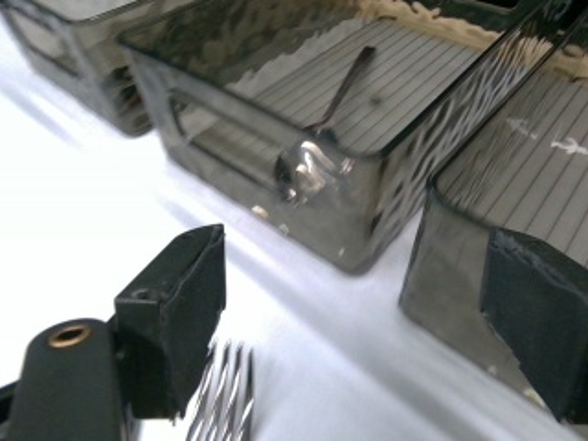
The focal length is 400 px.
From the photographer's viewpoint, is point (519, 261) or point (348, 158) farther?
point (348, 158)

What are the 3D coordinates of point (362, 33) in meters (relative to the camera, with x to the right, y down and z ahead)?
(0.061, -0.164, 0.347)

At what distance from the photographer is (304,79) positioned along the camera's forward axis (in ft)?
0.999

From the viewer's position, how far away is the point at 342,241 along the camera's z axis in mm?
176

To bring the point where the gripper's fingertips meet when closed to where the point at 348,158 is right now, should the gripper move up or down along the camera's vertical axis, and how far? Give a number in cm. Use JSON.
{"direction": "up", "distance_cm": 2.8}

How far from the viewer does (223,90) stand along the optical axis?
0.537ft

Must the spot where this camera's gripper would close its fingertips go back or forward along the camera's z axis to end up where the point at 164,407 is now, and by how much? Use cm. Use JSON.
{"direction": "back", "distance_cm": 4.2}

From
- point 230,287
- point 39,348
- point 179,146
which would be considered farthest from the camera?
point 179,146

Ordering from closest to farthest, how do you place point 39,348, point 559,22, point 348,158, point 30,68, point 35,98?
point 39,348
point 348,158
point 559,22
point 35,98
point 30,68

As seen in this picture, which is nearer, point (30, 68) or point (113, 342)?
point (113, 342)

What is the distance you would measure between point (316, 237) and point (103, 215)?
125 mm

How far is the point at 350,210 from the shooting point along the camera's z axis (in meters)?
0.158

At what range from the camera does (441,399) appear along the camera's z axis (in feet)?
0.500

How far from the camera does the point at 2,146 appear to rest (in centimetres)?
27.7

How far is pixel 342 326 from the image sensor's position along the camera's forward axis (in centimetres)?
17.5

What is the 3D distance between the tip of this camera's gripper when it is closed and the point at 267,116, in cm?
6.6

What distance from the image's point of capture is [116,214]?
22.9cm

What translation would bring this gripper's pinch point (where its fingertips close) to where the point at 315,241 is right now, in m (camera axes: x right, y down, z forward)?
(-0.004, 0.004, 0.079)

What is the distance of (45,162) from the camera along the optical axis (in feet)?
0.862

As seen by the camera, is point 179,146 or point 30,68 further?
point 30,68

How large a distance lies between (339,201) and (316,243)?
3.8 centimetres

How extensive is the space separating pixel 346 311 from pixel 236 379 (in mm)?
55

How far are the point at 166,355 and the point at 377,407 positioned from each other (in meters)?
0.113

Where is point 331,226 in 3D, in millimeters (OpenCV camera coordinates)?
(17, 3, 173)

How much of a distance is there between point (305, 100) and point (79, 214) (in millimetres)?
164

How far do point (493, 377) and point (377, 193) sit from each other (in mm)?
88

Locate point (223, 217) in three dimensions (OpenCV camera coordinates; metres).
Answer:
(-0.038, -0.001, 0.221)
